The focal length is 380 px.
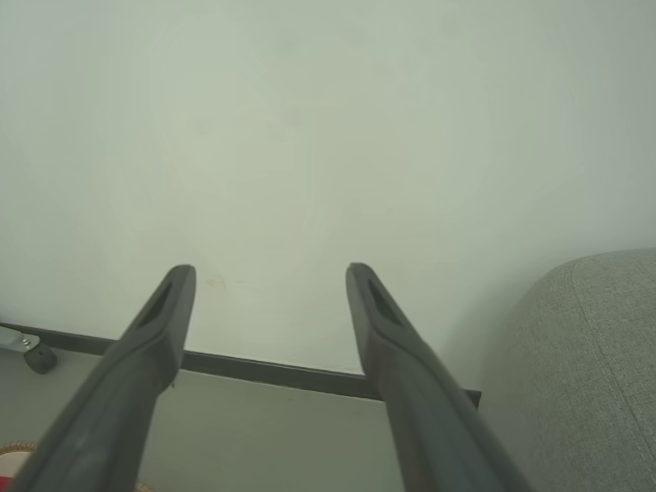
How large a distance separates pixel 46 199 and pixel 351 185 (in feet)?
1.601

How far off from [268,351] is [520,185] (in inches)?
17.12

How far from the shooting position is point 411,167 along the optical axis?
424 millimetres

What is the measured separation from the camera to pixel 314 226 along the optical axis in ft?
1.595

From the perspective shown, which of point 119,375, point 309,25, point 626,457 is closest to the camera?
point 119,375

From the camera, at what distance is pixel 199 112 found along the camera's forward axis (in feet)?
1.451

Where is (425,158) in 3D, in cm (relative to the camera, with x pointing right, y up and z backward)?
(10.0, 9.2, -41.7)

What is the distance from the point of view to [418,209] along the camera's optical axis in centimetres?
44.6

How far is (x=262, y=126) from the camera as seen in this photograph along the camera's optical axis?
0.436m

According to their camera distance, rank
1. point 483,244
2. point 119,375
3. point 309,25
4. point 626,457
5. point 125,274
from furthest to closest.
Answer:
point 125,274, point 483,244, point 309,25, point 626,457, point 119,375

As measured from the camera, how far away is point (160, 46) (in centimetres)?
41.3

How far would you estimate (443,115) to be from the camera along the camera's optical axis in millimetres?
392

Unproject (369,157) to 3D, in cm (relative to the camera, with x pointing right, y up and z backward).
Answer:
(4.4, 9.7, -42.9)

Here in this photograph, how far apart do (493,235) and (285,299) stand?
0.937 feet

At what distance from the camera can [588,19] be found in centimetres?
33.2

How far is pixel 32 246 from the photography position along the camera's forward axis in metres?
0.623

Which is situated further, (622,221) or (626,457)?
(622,221)

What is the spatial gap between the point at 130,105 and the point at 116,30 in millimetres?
81

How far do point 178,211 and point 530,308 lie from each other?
1.443ft

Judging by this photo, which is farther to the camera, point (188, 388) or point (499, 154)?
point (188, 388)

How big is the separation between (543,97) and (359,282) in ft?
1.156

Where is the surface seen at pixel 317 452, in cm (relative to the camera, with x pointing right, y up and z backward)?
(-1.5, -30.7, -54.7)

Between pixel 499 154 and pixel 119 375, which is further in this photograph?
pixel 499 154
